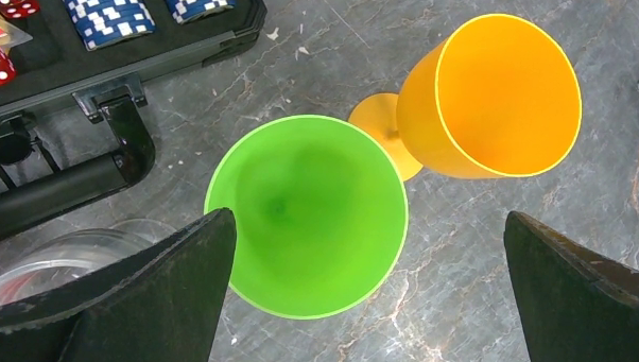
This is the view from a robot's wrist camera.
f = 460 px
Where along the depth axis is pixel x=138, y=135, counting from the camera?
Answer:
0.301 metres
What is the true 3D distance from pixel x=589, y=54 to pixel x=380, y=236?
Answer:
0.356 metres
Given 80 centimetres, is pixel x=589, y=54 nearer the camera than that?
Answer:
yes
